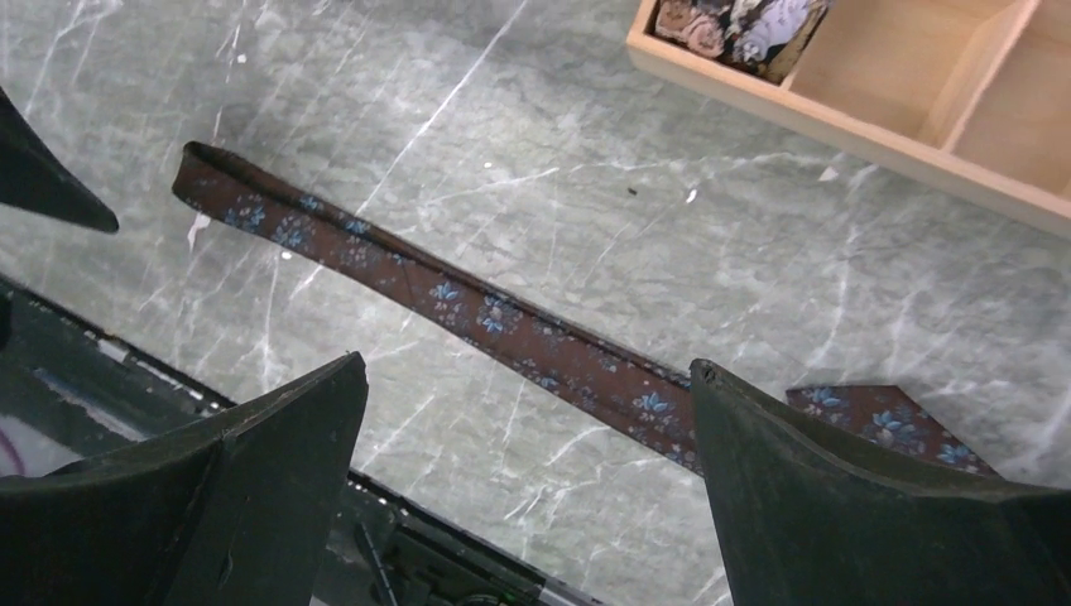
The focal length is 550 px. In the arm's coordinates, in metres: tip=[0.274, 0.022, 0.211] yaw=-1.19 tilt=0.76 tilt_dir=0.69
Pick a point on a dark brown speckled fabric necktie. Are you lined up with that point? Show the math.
Dark brown speckled fabric necktie: at (619, 385)
Where the gripper would land if lowered straight down: (627, 282)
Gap right in the picture ≈ -0.001 m
Gap up in the picture ≈ -0.064 m
Picture right, in the arm's axes = (cos(yaw), sin(yaw)) = (cos(-1.19), sin(-1.19)) = (0.372, -0.928)
Picture up, in the arm's axes = (-sin(yaw), cos(yaw)) = (0.928, 0.372)
Move = gap right * picture right + gap up * picture up = -0.001 * (0.372, -0.928) + (-0.064) * (0.928, 0.372) = (-0.060, -0.023) m
New position = tip + move = (0.274, 0.022) + (-0.060, -0.023) = (0.214, -0.001) m
Distance to move = sqrt((-0.060)^2 + (-0.023)^2) = 0.064 m
Lined up (within 0.02 m)? 0.064 >= 0.02, so no
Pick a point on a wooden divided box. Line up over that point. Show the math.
Wooden divided box: at (927, 82)
Where the gripper would land if lowered straight down: (627, 282)
Gap right in the picture ≈ 0.155 m
Gap up in the picture ≈ 0.110 m
Picture right, in the arm's axes = (cos(yaw), sin(yaw)) = (cos(-1.19), sin(-1.19)) = (0.372, -0.928)
Picture up, in the arm's axes = (-sin(yaw), cos(yaw)) = (0.928, 0.372)
Move = gap right * picture right + gap up * picture up = 0.155 * (0.372, -0.928) + 0.110 * (0.928, 0.372) = (0.160, -0.103) m
New position = tip + move = (0.274, 0.022) + (0.160, -0.103) = (0.434, -0.081) m
Distance to move = sqrt(0.160^2 + (-0.103)^2) = 0.190 m
Already lined up (within 0.02 m)? 0.190 >= 0.02, so no
